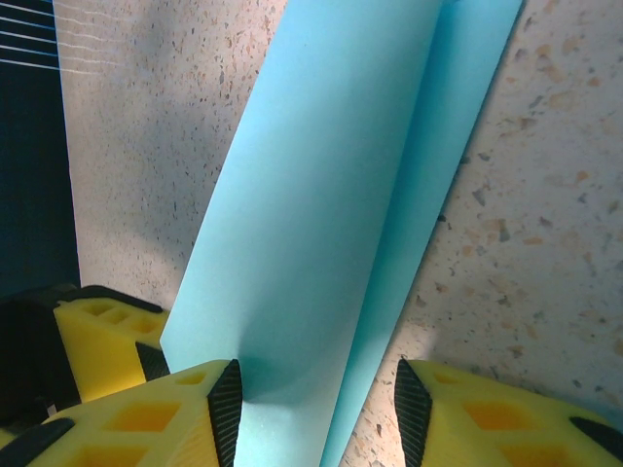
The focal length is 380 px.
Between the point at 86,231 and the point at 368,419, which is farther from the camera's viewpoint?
the point at 86,231

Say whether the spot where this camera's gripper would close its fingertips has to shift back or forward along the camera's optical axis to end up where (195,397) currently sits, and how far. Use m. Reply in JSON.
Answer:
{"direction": "back", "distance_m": 0.022}

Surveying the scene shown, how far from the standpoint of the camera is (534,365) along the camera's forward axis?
0.075 m

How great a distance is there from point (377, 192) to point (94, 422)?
0.074 meters

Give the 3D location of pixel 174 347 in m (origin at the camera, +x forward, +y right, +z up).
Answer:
(0.121, -0.044, -0.035)

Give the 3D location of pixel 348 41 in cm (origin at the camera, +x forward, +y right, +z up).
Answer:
(9.1, 0.9, 4.7)

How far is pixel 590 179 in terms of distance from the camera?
0.065 metres

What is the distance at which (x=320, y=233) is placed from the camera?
9.8 centimetres

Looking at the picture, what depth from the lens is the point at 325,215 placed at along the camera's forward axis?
0.097 metres

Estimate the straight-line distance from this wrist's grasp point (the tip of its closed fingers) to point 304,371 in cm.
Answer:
1.3

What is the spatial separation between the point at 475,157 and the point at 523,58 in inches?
0.78

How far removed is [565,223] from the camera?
69mm

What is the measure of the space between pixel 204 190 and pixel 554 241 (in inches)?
6.02

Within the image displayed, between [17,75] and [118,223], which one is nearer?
[118,223]

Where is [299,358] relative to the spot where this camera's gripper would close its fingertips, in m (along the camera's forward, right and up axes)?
(0.011, -0.005, 0.001)

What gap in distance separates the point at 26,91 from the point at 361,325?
2.128 ft

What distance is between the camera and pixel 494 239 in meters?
0.079

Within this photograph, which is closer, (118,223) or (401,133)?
(401,133)

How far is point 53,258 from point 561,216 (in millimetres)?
675

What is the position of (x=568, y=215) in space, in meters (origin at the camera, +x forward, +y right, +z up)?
(0.068, 0.046, 0.004)

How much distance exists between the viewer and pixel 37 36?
542 mm

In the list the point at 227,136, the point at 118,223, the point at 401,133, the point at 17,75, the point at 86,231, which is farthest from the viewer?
the point at 17,75

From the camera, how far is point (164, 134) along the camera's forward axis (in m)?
0.222

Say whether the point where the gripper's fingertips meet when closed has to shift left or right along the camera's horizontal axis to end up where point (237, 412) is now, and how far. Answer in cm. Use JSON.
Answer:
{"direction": "left", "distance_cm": 2.0}

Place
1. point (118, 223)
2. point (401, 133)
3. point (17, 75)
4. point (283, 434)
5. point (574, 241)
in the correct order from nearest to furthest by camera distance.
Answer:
point (574, 241), point (401, 133), point (283, 434), point (118, 223), point (17, 75)

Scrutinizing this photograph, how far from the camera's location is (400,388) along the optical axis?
0.092 m

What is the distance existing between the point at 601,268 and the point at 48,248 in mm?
679
